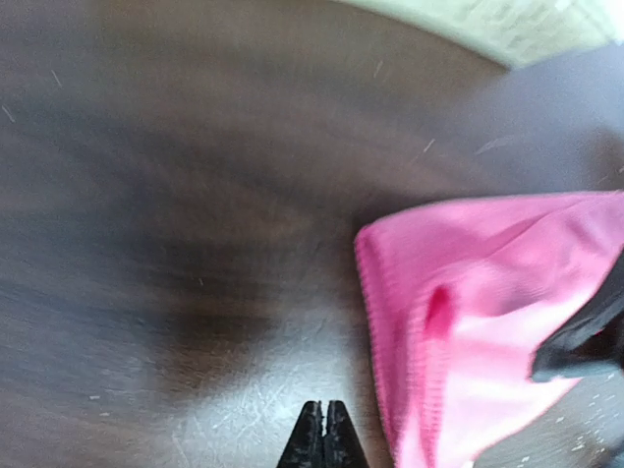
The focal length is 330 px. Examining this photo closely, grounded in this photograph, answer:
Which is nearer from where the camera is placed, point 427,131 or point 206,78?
point 206,78

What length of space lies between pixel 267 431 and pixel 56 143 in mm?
150

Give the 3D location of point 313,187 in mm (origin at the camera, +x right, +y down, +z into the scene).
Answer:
(1, -19, 134)

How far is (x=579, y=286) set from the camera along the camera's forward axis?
169mm

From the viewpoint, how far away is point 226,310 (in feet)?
0.404

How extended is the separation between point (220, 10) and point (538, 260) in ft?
0.677

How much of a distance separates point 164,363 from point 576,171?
29.8 centimetres

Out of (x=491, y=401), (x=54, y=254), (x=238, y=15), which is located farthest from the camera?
(x=491, y=401)

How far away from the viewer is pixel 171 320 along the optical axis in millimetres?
117

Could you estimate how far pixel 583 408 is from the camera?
21.7cm

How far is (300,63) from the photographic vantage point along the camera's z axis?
0.133 m

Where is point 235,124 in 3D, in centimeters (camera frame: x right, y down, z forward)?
(-3.1, -4.4, 12.5)

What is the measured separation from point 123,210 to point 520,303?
18.8 cm

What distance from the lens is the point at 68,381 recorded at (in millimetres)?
102

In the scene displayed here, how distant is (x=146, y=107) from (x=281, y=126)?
56 mm

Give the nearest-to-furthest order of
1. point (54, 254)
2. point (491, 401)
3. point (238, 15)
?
point (54, 254)
point (238, 15)
point (491, 401)

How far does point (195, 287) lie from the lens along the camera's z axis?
0.120 metres

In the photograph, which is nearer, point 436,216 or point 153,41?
point 153,41

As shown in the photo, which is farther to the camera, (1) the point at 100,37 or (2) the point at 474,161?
(2) the point at 474,161

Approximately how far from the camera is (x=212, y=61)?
12.2cm

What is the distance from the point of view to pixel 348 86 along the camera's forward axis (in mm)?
140

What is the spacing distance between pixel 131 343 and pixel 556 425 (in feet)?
1.061

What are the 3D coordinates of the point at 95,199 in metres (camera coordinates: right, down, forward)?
(-0.083, -0.014, 0.108)
